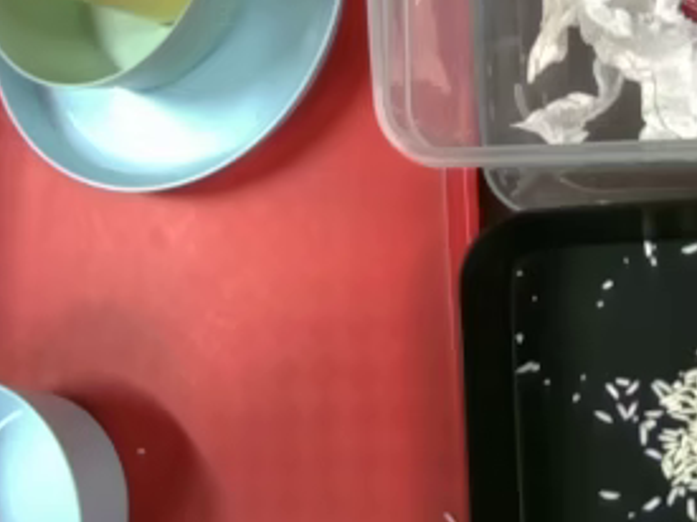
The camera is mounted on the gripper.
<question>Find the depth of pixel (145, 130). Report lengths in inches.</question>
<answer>approx. 14.8 in</answer>
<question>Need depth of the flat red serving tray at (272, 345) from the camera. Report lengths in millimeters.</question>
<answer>approx. 348 mm</answer>
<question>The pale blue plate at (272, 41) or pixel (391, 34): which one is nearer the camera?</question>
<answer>pixel (391, 34)</answer>
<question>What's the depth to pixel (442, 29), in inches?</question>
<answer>approx. 10.1 in</answer>
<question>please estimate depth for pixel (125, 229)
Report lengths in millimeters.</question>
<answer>approx. 380 mm</answer>
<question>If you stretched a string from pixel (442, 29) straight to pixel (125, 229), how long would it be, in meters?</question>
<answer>approx. 0.190 m</answer>
